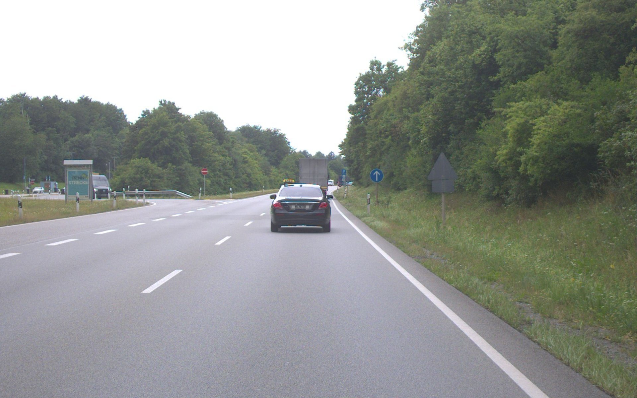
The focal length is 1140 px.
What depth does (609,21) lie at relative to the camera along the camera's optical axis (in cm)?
3136

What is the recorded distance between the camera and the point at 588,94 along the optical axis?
28.8 metres

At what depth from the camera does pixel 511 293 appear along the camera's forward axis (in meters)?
16.5

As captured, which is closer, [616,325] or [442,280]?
[616,325]

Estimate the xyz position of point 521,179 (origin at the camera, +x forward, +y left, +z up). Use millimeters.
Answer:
(35610, -6416, 471)

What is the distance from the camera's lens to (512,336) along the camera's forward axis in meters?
11.3

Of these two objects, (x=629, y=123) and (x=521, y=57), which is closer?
(x=629, y=123)

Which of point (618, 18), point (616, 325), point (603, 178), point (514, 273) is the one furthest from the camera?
point (618, 18)

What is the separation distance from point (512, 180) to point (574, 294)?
24.1 meters

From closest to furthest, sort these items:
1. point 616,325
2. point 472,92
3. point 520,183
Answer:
point 616,325
point 520,183
point 472,92

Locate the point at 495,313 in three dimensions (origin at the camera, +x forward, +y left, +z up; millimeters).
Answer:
(13294, -2096, -1382)

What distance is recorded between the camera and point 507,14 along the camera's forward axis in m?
47.5

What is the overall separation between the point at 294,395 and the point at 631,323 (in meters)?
5.23

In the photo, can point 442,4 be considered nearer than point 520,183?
No

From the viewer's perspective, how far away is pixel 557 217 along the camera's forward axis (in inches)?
1161

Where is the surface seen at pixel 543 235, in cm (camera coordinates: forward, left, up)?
(2613, -522, -92)

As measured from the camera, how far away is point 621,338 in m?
11.5

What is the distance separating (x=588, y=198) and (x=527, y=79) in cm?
1137

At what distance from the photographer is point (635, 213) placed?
23.8m

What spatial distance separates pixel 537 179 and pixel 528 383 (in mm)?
25259

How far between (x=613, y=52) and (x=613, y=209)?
8.42 metres

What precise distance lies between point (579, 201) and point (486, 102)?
16515mm

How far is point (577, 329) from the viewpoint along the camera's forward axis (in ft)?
40.9
